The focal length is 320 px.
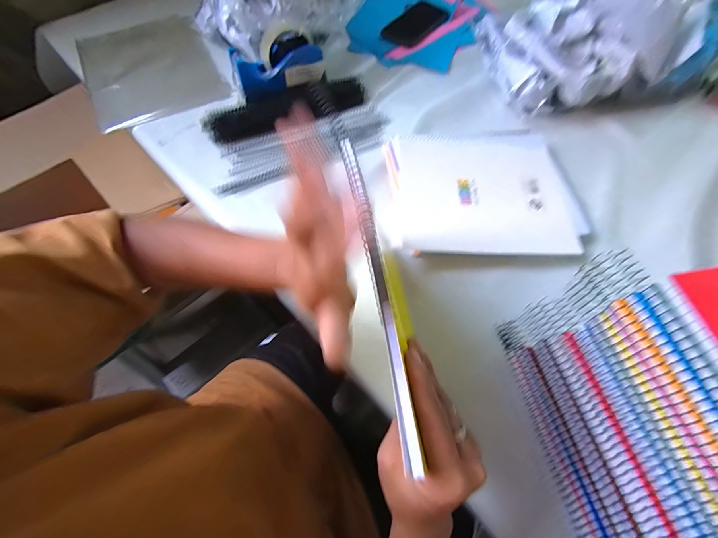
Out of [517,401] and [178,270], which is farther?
[517,401]

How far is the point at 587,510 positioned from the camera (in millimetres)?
295

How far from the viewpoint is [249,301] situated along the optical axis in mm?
1277

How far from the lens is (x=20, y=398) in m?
0.161

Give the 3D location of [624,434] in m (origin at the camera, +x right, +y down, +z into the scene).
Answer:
(0.221, 0.137, 0.264)

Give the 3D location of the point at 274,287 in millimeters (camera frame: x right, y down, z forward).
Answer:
(-71, 16, 268)

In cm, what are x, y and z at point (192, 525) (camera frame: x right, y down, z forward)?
(-10.5, 16.1, 19.9)

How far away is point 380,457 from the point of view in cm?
21.7

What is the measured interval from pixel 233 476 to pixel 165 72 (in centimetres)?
74.5

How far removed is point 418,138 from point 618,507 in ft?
1.597

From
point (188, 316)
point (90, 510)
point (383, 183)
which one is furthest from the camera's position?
point (188, 316)

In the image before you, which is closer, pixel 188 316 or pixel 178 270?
pixel 178 270

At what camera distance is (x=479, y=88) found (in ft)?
2.032

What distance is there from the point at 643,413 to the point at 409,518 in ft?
0.649

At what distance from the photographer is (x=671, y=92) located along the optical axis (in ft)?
2.012

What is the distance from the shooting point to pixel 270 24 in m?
0.491

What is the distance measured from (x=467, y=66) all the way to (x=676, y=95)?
40.3 centimetres

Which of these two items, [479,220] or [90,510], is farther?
[479,220]

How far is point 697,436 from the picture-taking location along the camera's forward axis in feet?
0.695

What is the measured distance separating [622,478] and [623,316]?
0.138 metres

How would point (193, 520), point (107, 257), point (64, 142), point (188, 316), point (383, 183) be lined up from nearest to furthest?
point (193, 520) → point (107, 257) → point (383, 183) → point (64, 142) → point (188, 316)

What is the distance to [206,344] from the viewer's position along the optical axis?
1.005 metres

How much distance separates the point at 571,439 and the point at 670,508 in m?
0.076
